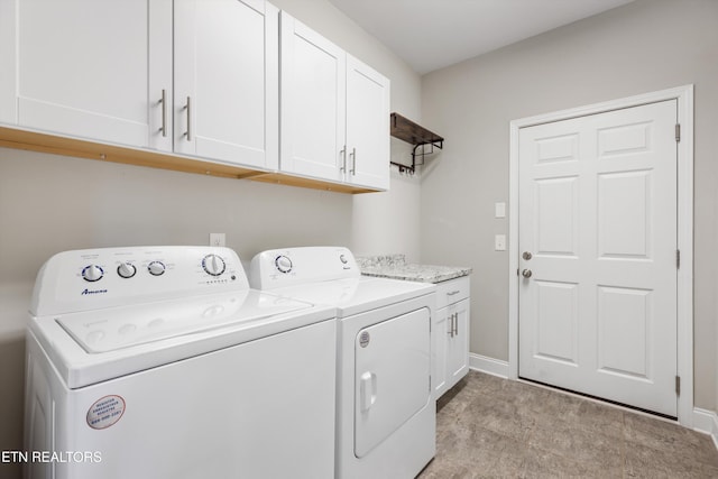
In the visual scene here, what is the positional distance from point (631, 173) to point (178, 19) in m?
2.65

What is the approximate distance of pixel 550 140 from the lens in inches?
97.9

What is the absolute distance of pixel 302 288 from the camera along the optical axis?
1549 millimetres

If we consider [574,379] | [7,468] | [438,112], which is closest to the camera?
[7,468]

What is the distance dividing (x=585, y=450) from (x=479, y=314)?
1.17 metres

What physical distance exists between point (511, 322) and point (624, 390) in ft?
2.59

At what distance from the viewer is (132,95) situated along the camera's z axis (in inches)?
41.7

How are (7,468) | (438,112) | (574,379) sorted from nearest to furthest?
(7,468) → (574,379) → (438,112)

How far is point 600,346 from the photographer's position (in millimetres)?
2305

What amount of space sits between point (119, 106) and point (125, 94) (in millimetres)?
41

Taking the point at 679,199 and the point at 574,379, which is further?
the point at 574,379

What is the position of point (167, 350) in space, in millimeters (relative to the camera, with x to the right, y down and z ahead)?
(-425, 247, 735)

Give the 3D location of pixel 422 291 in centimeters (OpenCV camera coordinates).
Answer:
(30, 24, 155)

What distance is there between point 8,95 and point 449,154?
2.77 m

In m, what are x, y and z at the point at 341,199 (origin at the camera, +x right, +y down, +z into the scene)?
(-0.12, -0.28, 2.32)

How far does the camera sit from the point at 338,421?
1.15 meters

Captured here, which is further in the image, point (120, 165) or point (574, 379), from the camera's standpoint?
point (574, 379)

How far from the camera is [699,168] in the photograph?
197cm

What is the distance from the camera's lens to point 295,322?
100cm

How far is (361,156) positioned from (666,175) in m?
1.91

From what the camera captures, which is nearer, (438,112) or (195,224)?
(195,224)

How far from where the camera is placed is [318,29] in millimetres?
2133

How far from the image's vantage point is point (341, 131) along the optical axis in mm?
1798
